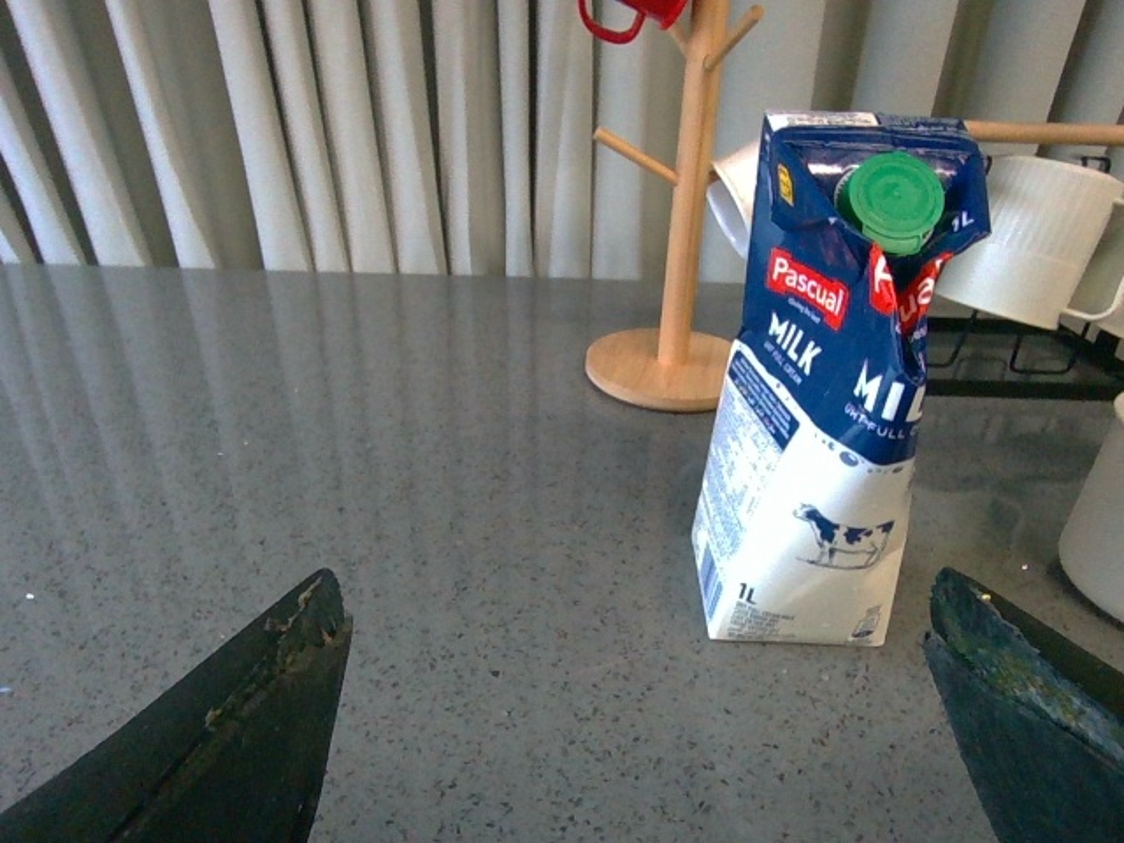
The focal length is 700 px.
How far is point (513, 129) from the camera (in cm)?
65.3
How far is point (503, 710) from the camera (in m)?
0.261
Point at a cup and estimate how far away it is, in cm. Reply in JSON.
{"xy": [1051, 206], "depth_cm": 43.1}
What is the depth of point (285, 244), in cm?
71.9
